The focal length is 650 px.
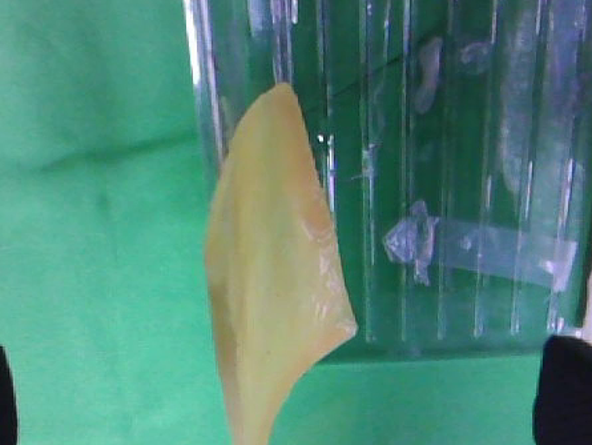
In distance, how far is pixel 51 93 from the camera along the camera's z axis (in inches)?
6.96

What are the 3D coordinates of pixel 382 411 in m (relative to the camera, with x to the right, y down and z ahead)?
(0.029, 0.063, 0.221)

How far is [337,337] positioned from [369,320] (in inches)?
0.47

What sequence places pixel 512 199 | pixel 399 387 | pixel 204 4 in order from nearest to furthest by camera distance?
pixel 204 4
pixel 512 199
pixel 399 387

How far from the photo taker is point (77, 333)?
0.207m

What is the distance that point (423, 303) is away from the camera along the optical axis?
202mm

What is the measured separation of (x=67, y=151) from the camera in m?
0.183

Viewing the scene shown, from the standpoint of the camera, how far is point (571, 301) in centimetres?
20.2

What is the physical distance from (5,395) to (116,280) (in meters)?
0.085

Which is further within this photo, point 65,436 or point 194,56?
point 65,436

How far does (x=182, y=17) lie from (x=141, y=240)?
0.066 meters

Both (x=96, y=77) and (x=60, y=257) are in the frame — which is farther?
(x=60, y=257)

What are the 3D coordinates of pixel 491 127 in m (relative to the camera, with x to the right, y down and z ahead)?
(0.053, -0.026, 0.182)

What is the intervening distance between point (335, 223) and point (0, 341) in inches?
4.45

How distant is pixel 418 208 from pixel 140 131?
8.2cm

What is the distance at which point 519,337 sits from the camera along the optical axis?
207mm

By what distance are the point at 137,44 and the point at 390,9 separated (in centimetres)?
6.7

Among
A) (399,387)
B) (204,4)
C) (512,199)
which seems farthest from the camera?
(399,387)

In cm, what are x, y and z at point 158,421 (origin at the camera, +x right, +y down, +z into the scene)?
(-4.6, 6.7, 22.1)

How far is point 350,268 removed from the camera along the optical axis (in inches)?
7.75

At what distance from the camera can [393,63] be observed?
6.88 inches

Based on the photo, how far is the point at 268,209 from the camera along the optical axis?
0.165 metres

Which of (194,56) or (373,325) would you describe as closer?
(194,56)
